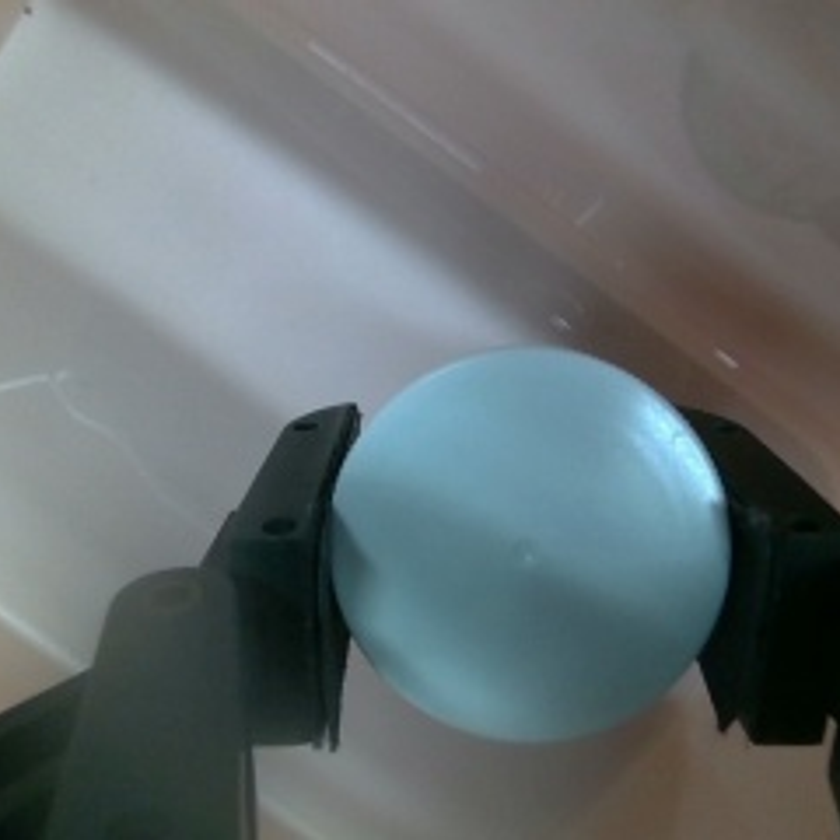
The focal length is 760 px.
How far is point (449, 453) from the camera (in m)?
0.08
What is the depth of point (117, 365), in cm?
16.5
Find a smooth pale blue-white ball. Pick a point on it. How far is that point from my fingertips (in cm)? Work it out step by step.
Where the fingertips would meet: at (503, 463), depth ≈ 11.2 cm
Smooth pale blue-white ball: at (530, 505), depth ≈ 7.8 cm
Ahead = object depth − fingertip depth = 7.8 − 11.2 = -3.4 cm
Right of the fingertips ≈ 0.0 cm
Down from the fingertips ≈ 0.2 cm
Distance = √(ahead² + right² + down²) = √((-3.4)² + 0.0² + 0.2²) = 3.4 cm
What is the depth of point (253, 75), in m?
0.15
